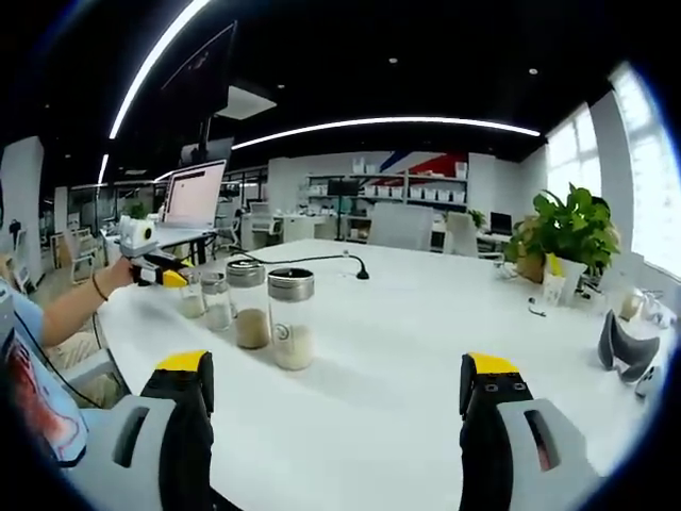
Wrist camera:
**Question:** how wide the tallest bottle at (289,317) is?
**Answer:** Probably around 4.6 centimetres.

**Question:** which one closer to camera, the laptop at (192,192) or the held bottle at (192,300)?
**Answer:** The held bottle sits closer.

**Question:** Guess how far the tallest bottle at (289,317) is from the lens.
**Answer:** Approximately 24.7 centimetres.

